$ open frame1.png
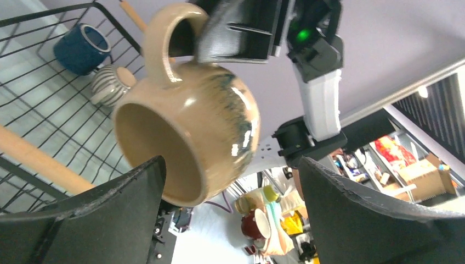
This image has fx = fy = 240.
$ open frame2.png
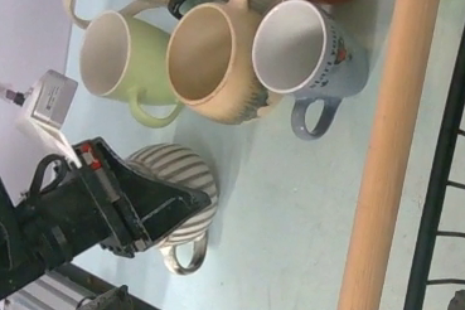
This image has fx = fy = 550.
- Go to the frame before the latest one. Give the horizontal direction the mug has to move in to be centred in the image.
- right
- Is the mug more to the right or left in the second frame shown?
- right
